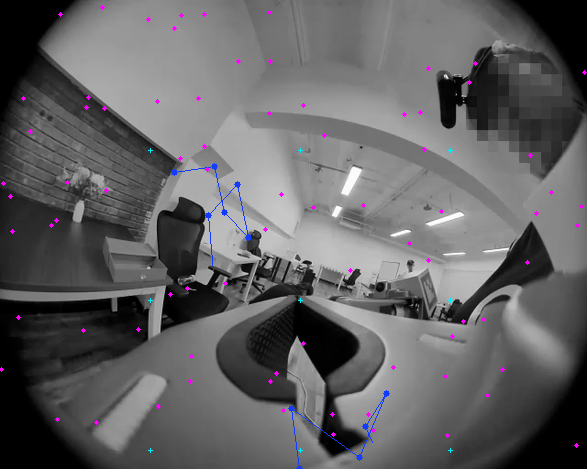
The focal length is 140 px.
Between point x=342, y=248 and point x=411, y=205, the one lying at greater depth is point x=342, y=248.
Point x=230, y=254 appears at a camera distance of 5.1 feet.
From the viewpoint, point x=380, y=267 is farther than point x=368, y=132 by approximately 13.7 feet.
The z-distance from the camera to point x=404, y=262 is 16.3 feet.
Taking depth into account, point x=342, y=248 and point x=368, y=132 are 15.8 feet apart.
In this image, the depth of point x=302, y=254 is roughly 17.7 feet.
